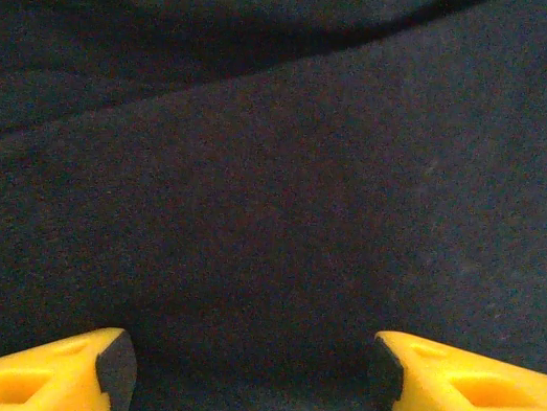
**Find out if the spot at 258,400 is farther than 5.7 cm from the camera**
Yes

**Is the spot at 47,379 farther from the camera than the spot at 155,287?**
No

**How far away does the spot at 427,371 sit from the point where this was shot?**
Approximately 7.3 cm

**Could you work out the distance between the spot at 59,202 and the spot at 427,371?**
Approximately 8.1 cm

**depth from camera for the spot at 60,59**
Approximately 9.0 cm

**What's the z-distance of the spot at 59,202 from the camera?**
Approximately 8.8 cm

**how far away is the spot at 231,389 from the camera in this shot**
Approximately 9.8 cm

